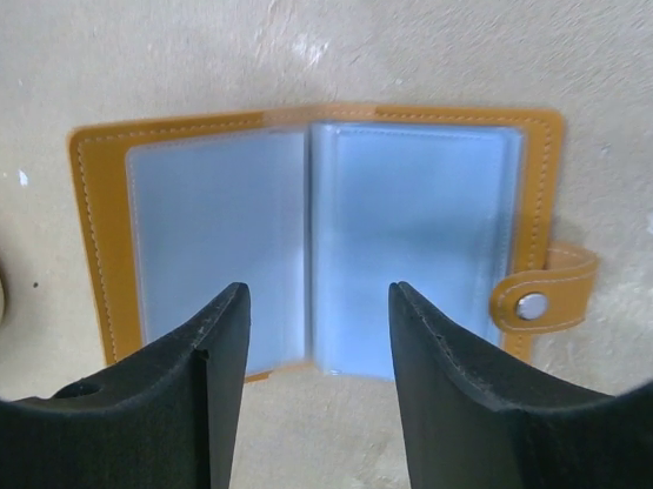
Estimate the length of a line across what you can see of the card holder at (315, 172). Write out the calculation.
True span ≈ 13.9 cm
Edges: (89, 264), (549, 225)
Apparent span = sqrt((549 - 89)^2 + (264 - 225)^2) = 462 px
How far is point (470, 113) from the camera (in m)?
0.16
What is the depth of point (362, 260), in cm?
18.3
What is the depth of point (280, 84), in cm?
18.0
